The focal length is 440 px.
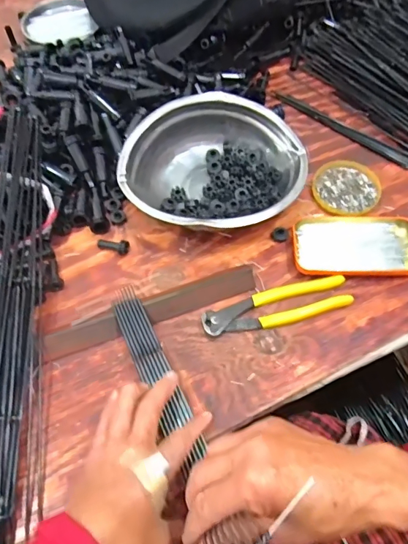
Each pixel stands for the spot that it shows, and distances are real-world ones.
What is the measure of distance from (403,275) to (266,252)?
0.524ft

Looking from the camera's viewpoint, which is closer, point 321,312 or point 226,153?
point 321,312

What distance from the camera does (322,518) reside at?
28.0 cm

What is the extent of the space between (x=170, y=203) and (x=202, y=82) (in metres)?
0.22

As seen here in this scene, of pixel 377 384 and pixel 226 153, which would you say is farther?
pixel 377 384

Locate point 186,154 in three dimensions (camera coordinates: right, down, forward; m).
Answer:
(-0.024, -0.159, 0.593)

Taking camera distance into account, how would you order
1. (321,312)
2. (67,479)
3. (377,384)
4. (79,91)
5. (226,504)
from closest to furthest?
1. (226,504)
2. (67,479)
3. (321,312)
4. (79,91)
5. (377,384)

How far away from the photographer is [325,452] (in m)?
0.30

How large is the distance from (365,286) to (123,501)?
335 mm

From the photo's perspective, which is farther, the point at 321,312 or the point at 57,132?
the point at 57,132

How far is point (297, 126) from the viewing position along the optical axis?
63.4 centimetres

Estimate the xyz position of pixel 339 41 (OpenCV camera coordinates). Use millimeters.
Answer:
(212, -361, 683)

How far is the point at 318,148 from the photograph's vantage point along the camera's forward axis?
636mm

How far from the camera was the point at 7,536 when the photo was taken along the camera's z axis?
38.2 centimetres

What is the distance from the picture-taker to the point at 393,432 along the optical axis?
1007mm

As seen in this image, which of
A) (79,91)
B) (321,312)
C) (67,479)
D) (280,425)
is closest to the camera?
(280,425)

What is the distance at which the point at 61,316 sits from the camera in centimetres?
48.0

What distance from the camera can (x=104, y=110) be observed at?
1.942ft

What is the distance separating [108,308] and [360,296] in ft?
0.91

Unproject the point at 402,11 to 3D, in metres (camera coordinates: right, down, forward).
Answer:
(0.296, -0.389, 0.653)

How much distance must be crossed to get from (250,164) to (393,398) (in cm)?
75.8

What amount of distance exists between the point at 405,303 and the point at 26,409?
41.6 cm

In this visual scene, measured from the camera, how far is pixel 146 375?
0.44 metres
